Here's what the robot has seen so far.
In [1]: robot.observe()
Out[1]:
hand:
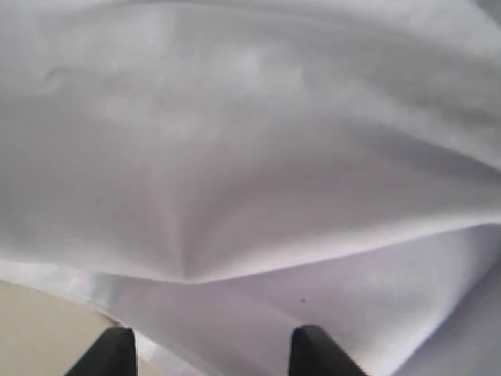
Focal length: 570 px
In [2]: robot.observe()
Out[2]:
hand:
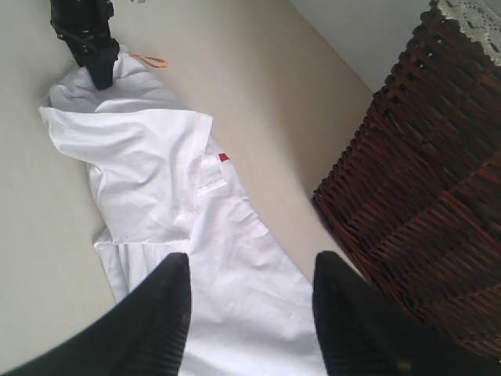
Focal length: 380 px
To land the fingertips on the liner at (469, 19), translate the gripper 6 in to the right, 3 in up and 8 in forward.
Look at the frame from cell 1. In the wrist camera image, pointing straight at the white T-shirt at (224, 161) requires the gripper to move up.
